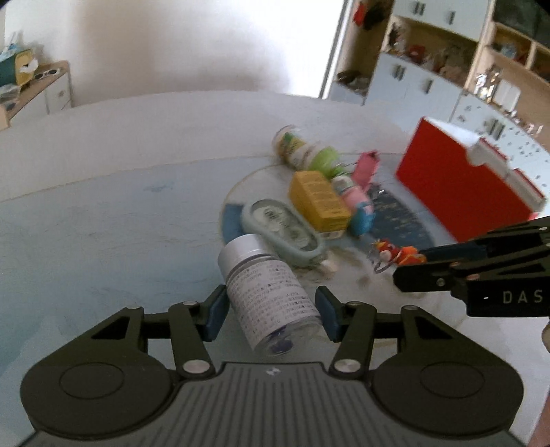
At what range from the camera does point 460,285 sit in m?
0.108

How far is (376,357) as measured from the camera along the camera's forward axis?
0.521 ft

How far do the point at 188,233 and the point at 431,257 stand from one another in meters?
0.194

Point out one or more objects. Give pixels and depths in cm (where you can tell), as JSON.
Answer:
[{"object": "table", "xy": [103, 224], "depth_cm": 19.8}, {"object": "clear bottle", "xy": [266, 292]}]

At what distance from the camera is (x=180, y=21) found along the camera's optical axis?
0.750 m

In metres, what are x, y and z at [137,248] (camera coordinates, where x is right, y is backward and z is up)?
(-0.109, -0.189, -0.015)

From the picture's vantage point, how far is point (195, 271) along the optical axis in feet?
0.610

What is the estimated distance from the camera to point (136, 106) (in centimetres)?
38.8

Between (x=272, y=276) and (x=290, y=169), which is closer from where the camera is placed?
(x=272, y=276)

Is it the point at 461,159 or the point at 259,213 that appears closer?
the point at 259,213

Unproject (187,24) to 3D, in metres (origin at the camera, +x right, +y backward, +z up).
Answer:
(-0.349, -0.770, 0.851)

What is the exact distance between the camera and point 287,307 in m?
0.113

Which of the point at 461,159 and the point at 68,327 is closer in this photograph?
the point at 68,327

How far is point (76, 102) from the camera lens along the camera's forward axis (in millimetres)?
769

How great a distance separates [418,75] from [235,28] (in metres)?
1.722

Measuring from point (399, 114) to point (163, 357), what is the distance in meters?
2.530

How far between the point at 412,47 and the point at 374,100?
781 mm

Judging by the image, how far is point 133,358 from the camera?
0.188 ft
